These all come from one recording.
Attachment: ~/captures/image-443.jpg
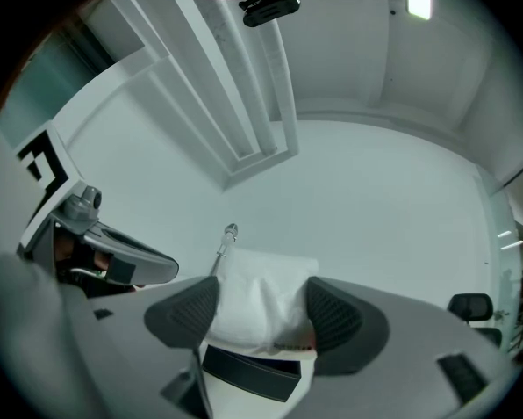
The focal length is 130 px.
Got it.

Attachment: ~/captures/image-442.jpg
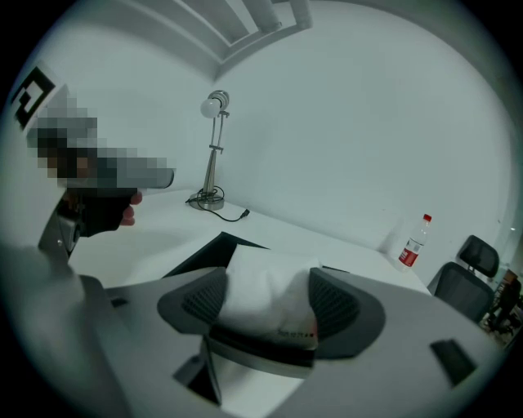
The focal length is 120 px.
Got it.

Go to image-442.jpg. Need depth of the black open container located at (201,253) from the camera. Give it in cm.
Approx. 13.2 cm.
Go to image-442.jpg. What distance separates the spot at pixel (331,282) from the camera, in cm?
Approx. 6.1 cm.
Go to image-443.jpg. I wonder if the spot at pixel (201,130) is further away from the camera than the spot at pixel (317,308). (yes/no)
Yes.
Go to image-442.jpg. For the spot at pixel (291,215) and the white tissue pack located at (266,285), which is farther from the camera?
The spot at pixel (291,215).
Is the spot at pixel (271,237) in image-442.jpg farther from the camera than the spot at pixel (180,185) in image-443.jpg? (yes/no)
No.
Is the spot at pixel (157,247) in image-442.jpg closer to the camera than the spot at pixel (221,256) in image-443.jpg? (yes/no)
Yes.
